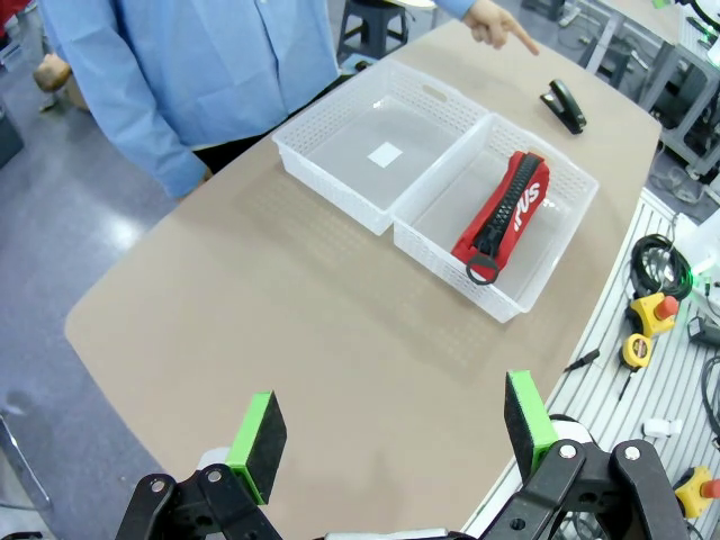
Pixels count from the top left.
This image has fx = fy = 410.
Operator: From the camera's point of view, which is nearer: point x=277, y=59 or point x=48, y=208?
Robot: point x=277, y=59
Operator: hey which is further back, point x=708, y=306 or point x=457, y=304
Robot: point x=708, y=306
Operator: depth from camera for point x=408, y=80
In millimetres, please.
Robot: 673 millimeters
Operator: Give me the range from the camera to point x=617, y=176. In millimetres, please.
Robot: 685 millimeters
